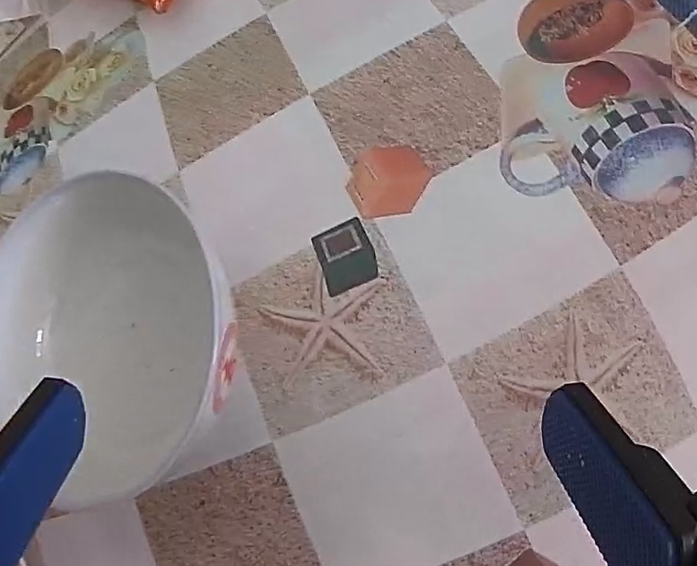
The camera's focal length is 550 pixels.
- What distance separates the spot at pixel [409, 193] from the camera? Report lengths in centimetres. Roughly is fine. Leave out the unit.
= 20
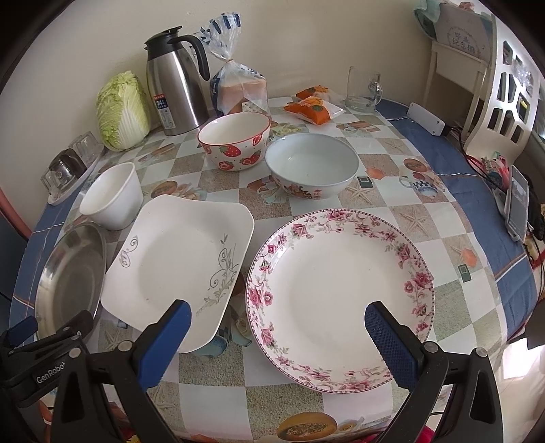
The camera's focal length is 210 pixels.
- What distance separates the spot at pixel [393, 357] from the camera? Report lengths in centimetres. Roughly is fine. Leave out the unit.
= 7
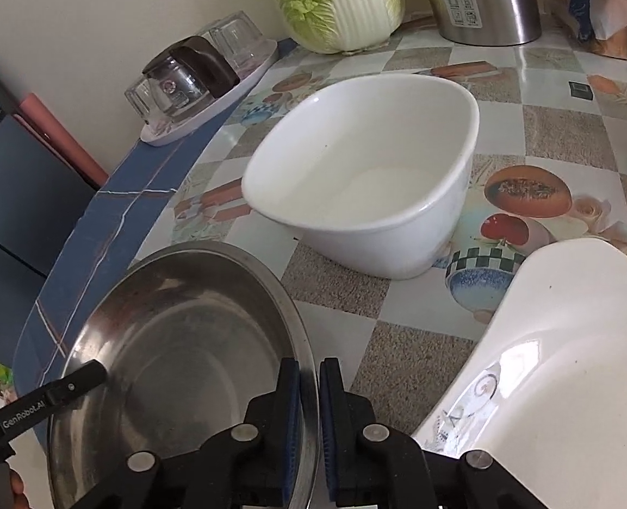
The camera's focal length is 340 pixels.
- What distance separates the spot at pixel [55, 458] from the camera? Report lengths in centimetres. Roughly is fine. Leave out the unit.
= 15
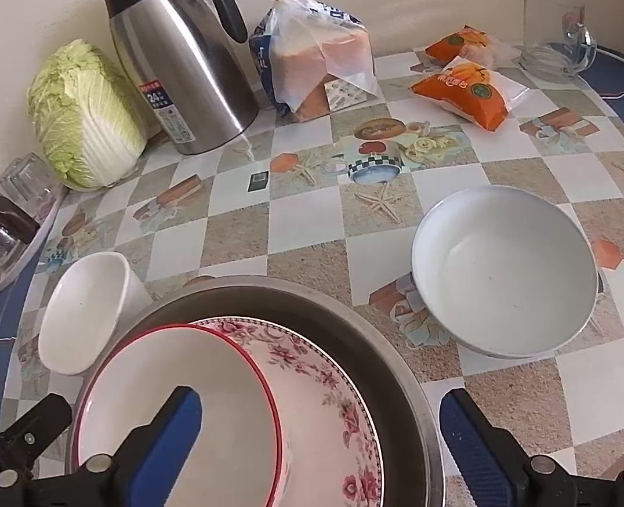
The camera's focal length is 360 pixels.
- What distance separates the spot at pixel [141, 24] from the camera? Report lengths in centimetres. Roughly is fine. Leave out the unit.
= 30
